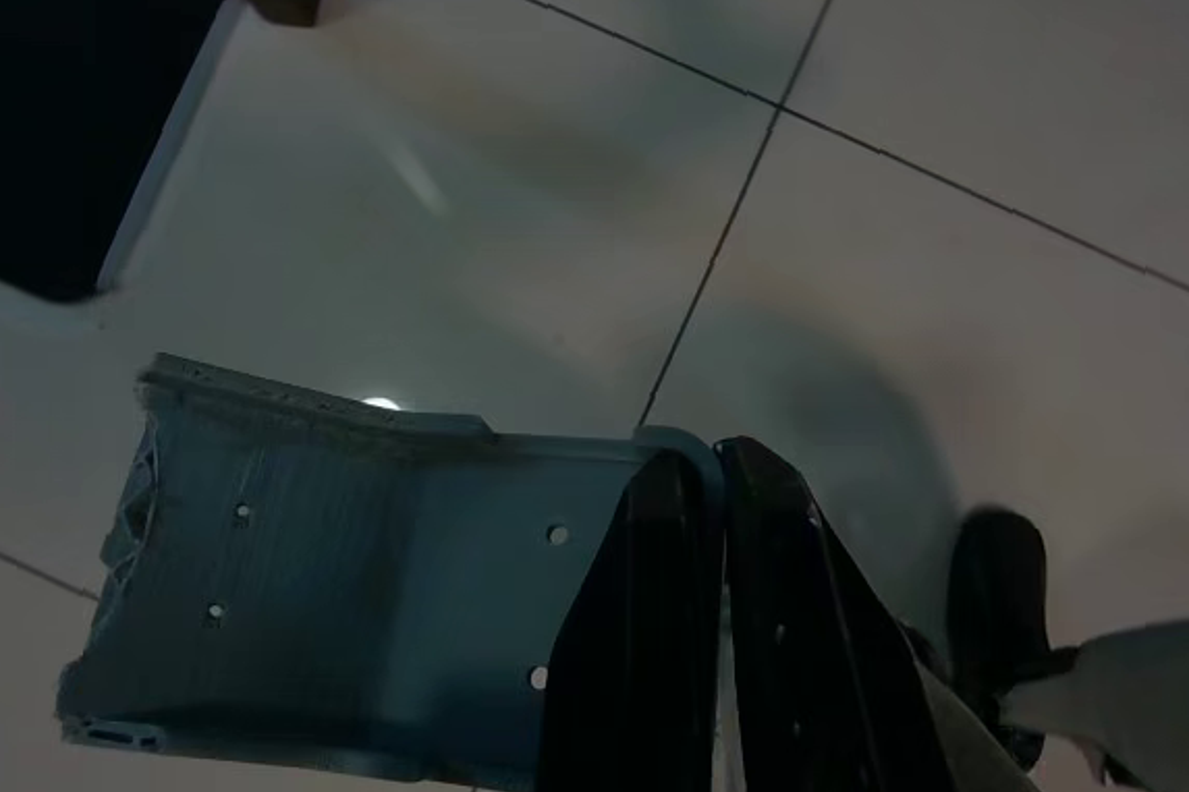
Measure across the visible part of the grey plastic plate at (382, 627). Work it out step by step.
Actual size: about 5.1 cm
Edge pixels: (361, 774), (414, 413)
Apparent size = sqrt((414 - 361)^2 + (774 - 413)^2) = 365 px
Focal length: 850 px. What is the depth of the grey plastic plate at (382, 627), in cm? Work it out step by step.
Depth = focal length * actual size / apparent size = 850 * 5.1 / 365 = 11.9 cm
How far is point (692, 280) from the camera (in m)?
0.682
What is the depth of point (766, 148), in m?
0.695
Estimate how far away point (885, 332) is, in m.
0.683
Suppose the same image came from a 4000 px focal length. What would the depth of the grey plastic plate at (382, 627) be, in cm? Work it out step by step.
Depth = focal length * actual size / apparent size = 4000 * 5.1 / 365 = 55.9 cm
